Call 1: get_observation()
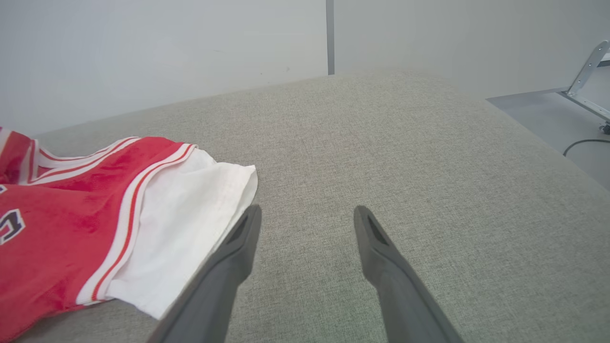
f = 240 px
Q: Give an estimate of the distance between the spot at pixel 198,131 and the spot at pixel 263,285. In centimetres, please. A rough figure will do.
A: 21 cm
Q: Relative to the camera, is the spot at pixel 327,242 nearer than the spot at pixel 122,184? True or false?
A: true
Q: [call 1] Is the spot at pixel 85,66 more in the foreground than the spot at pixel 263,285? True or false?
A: false
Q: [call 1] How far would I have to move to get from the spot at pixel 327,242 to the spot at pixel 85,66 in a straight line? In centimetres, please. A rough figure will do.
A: 63 cm
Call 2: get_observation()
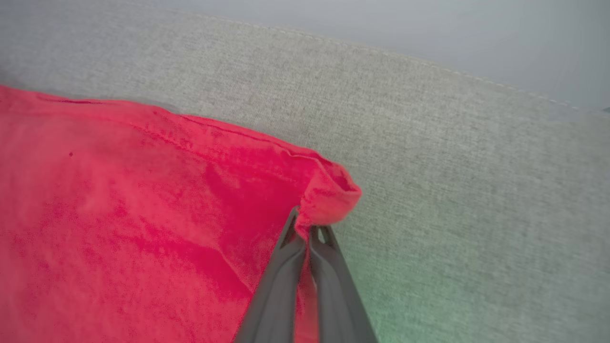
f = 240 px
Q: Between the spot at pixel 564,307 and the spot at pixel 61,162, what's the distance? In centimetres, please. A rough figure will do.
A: 28 cm
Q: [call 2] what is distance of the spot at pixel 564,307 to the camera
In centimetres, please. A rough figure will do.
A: 11 cm
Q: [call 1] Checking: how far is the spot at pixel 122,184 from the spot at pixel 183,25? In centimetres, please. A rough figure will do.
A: 42 cm
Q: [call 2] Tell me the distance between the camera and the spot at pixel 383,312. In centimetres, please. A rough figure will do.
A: 11 cm
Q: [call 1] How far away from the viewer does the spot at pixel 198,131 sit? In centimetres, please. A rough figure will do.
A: 29 cm
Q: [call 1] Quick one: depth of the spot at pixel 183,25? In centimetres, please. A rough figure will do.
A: 47 cm
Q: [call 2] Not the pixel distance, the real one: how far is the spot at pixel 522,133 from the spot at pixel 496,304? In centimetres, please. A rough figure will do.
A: 9 cm
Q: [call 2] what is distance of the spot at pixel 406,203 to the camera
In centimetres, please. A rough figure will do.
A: 12 cm
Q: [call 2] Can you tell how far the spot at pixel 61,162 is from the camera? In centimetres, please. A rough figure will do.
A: 13 cm
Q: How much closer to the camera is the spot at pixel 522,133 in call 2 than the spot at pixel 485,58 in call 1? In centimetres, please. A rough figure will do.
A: 57 cm
